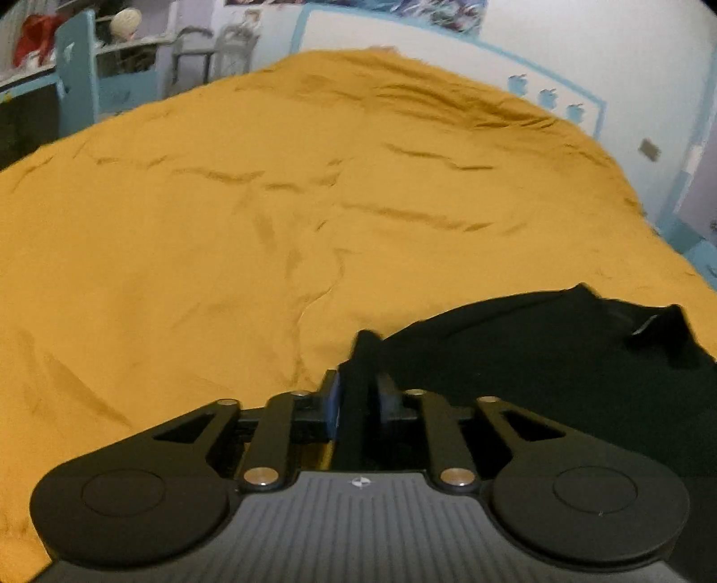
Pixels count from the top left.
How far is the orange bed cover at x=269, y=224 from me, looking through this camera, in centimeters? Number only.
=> 28
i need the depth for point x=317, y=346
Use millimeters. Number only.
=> 188
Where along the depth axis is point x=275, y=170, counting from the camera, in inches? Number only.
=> 15
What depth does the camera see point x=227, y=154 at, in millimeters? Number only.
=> 391
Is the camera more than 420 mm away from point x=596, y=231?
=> yes
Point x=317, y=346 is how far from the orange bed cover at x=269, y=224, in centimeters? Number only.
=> 14
